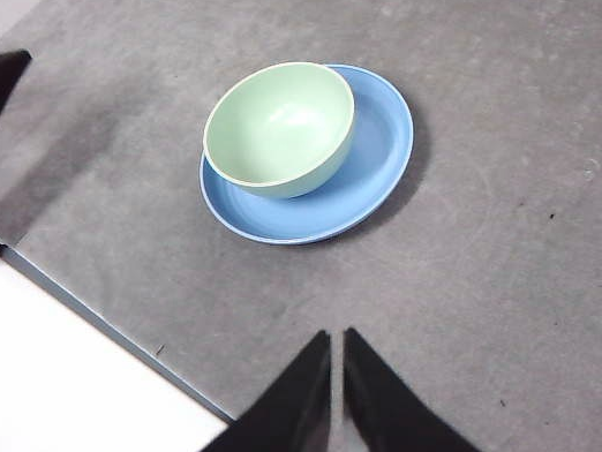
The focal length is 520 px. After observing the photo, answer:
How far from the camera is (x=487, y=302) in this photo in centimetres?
37.3

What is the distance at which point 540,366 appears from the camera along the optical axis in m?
0.342

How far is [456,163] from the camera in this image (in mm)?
437

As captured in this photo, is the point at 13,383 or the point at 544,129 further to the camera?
the point at 13,383

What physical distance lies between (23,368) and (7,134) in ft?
1.022

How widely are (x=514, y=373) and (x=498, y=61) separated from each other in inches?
11.45

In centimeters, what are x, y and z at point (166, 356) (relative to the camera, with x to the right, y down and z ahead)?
(-10.8, 10.6, 43.1)

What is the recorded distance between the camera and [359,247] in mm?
426

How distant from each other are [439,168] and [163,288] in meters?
0.262

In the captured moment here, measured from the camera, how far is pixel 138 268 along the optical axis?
1.589 feet

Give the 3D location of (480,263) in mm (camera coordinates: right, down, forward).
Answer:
(136, 29, 388)

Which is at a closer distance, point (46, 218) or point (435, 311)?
point (435, 311)

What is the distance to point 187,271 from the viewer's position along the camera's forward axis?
1.533 ft

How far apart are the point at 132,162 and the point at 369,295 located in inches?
11.88

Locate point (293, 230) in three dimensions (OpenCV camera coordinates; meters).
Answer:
(-0.006, 0.003, 0.443)

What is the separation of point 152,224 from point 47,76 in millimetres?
310

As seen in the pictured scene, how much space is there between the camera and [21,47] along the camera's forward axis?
733 millimetres

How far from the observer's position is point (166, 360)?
1.409 ft

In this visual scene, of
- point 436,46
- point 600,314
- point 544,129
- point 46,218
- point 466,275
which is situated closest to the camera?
point 600,314

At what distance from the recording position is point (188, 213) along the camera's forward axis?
500mm

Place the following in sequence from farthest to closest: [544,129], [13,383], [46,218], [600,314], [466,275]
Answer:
[46,218] → [13,383] → [544,129] → [466,275] → [600,314]

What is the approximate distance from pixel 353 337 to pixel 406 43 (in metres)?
0.472

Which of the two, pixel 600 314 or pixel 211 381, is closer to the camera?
pixel 600 314
